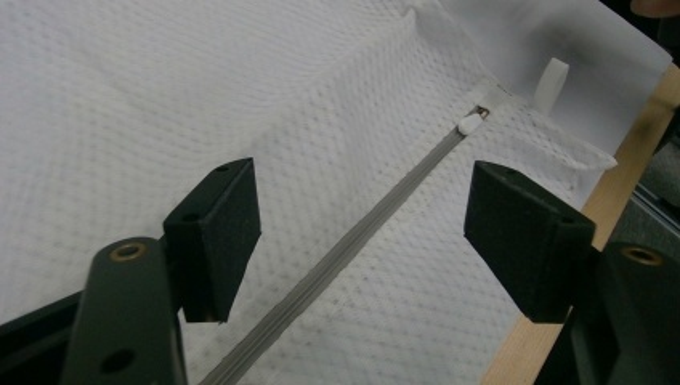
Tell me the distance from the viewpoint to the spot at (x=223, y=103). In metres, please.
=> The spot at (x=223, y=103) sits about 0.194 metres away.
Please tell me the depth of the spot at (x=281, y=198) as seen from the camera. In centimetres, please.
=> About 17.8 centimetres from the camera.
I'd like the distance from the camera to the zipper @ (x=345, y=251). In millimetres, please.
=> Somewhere near 175 millimetres.
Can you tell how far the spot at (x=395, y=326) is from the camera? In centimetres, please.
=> The camera is 16.4 centimetres from the spot at (x=395, y=326).
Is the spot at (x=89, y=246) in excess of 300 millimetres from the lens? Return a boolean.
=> false
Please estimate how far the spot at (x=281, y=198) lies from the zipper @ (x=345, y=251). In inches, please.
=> Roughly 1.7 inches.
